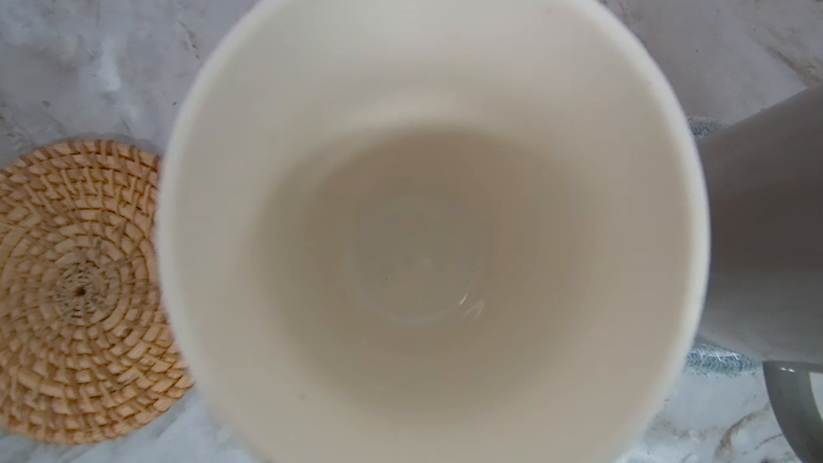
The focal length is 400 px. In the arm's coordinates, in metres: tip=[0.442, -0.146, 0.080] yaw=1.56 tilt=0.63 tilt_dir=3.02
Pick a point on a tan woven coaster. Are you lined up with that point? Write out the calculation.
Tan woven coaster: pixel (50, 335)
Going straight down, the gripper lands at: (412, 391)
Error right in the image ≈ -0.136 m
Error up in the image ≈ 0.024 m
Image right, in the arm's axes = (cos(yaw), sin(yaw)) = (cos(1.56), sin(1.56)) = (0.011, 1.000)
Image up, in the arm's axes = (-sin(yaw), cos(yaw)) = (-1.000, 0.011)
Move = error right * image right + error up * image up = -0.136 * (0.011, 1.000) + 0.024 * (-1.000, 0.011) = (-0.025, -0.136) m
Goal = tip + move = (0.442, -0.146) + (-0.025, -0.136) = (0.417, -0.282) m
Length of the move = sqrt((-0.025)^2 + (-0.136)^2) = 0.138 m
Lined up (within 0.02 m)? 0.138 >= 0.02, so no
